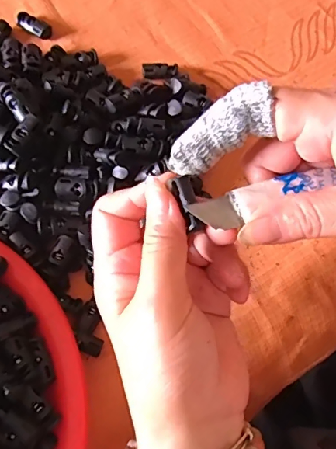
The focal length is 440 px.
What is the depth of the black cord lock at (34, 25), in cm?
35.0
